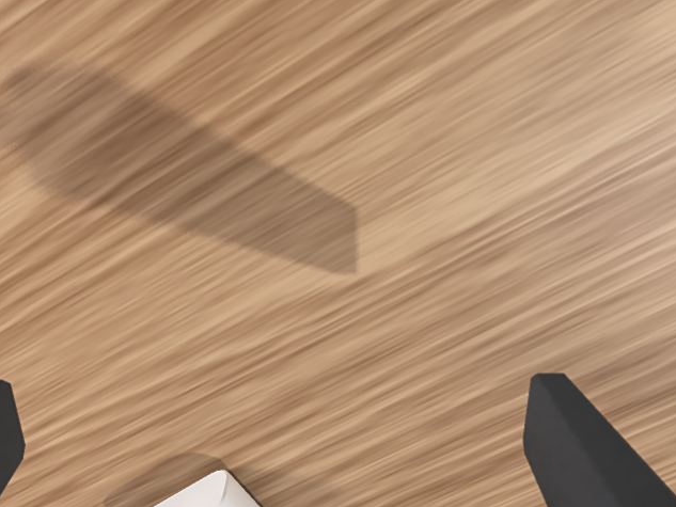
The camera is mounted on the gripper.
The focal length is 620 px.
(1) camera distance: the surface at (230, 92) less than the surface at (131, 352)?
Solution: Yes
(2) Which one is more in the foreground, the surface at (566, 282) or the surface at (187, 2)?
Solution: surface at (187, 2)
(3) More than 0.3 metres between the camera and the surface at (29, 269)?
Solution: No
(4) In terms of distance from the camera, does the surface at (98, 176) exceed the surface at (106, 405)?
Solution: No
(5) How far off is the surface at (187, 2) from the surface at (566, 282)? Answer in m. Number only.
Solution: 0.114
